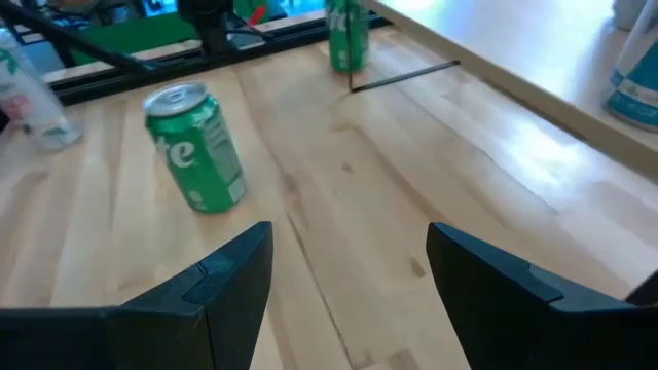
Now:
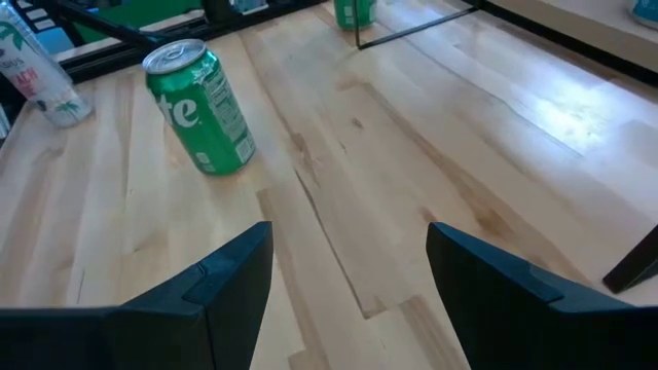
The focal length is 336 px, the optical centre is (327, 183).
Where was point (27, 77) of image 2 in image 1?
[16, 102]
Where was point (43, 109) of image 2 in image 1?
[28, 132]
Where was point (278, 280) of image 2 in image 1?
[267, 330]
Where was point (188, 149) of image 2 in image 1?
[181, 187]
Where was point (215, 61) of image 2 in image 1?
[215, 105]
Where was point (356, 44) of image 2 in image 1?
[348, 87]
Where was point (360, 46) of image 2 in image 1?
[352, 89]
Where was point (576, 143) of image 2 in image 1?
[553, 200]
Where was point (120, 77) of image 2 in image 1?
[112, 103]
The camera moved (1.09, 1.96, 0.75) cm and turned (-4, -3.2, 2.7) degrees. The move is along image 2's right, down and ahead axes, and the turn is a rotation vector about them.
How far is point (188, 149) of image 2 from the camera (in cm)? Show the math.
In image 1: (181, 187)
Lens distortion: small
Corrected for the turn = (181, 187) rotated by (4, 3.2, -2.7) degrees = (202, 170)
Disparity in y = 170 - 149 = 21 px
Pixels from centre = 170 - 183 = -13 px
Depth = (focal length * move down - pixels from centre * move ahead) / disparity = (336 * 1.96 - (-13) * 0.75) / 21 = (658.56 - (-9.75)) / 21 = 668.31 / 21 = 31.8 cm
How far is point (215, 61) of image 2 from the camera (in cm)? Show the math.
In image 1: (215, 105)
Lens distortion: small
Corrected for the turn = (215, 105) rotated by (4, 3.2, -2.7) degrees = (230, 86)
Disparity in y = 86 - 61 = 25 px
Pixels from centre = 86 - 183 = -97 px
Depth = (focal length * move down - pixels from centre * move ahead) / disparity = (336 * 1.96 - (-97) * 0.75) / 25 = (658.56 - (-72.75)) / 25 = 731.31 / 25 = 29.3 cm
